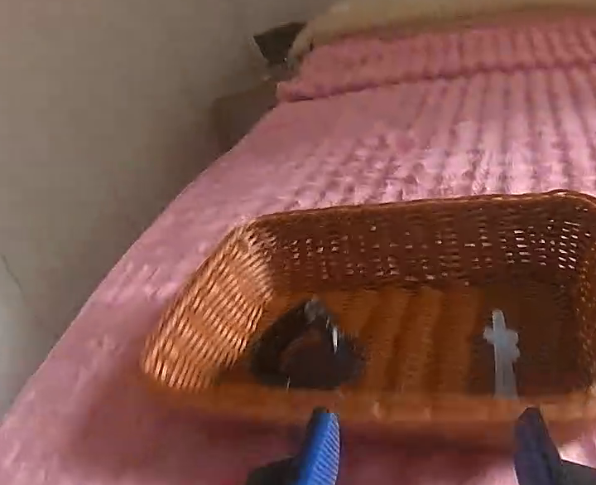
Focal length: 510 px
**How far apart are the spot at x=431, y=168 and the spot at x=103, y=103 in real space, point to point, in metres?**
1.16 metres

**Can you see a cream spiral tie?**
no

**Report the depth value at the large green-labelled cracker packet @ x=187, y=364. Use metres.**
not found

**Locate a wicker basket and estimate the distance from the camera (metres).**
x=201, y=309, 0.36 metres

